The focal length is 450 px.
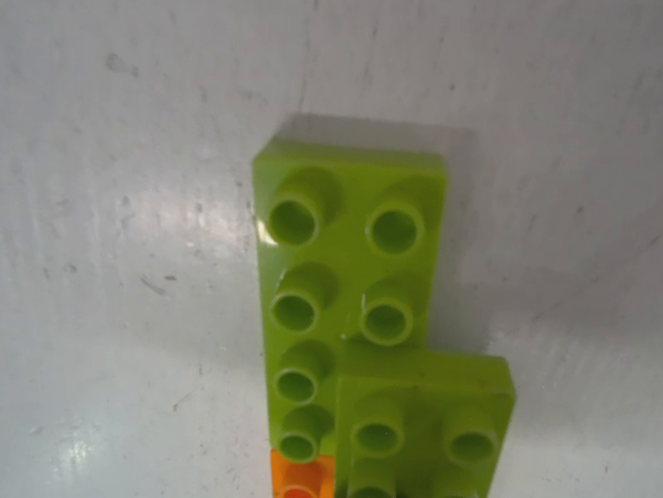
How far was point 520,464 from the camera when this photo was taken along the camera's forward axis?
109 millimetres

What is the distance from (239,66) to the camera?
0.229 ft

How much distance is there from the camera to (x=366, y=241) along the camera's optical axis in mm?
76

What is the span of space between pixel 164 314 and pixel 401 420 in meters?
0.051

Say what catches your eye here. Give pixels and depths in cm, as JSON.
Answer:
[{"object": "lime brick", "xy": [334, 234], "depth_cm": 7.8}]

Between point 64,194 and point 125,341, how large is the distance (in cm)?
3.2

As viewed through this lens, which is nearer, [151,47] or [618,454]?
[151,47]

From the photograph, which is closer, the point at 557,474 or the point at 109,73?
the point at 109,73

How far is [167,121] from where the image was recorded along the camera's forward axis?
0.243 feet

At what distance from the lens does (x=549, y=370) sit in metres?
0.095

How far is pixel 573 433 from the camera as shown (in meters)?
0.103

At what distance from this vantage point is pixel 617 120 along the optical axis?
0.072 meters

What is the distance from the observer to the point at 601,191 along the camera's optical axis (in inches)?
3.04

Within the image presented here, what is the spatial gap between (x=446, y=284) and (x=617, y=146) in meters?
0.034

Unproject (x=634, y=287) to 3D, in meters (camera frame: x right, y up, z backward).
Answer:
(0.056, -0.007, -0.085)

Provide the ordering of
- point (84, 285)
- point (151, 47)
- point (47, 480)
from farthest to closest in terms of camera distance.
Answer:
point (47, 480) > point (84, 285) > point (151, 47)

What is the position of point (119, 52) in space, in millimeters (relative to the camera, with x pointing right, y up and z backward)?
(-33, 29, -69)

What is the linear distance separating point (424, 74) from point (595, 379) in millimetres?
69
